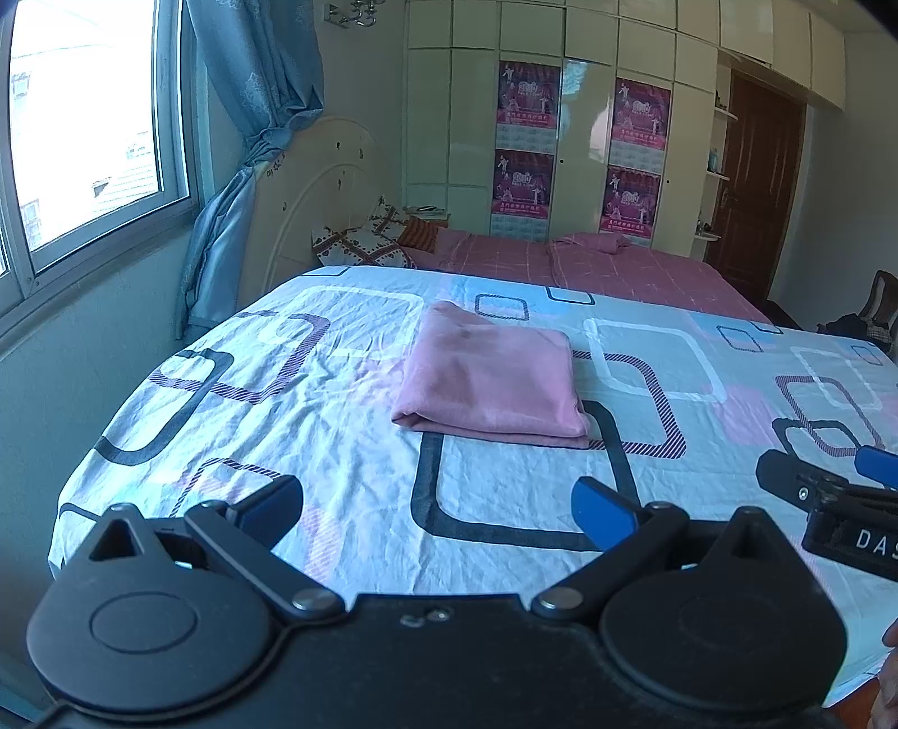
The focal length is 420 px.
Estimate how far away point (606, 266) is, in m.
1.77
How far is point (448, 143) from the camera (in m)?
2.44
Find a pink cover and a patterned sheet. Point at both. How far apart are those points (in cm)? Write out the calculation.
Pink cover: pixel (478, 378), depth ≈ 52.2 cm
Patterned sheet: pixel (288, 388), depth ≈ 54.8 cm
Offset in the image plane ≈ 25.6 cm
Depth offset = 54.8 - 52.2 = 2.6 cm
Straight-line distance = √(offset in the image plane² + depth offset²) = √(25.6² + 2.6²) = 25.7 cm
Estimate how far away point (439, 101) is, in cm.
226.9
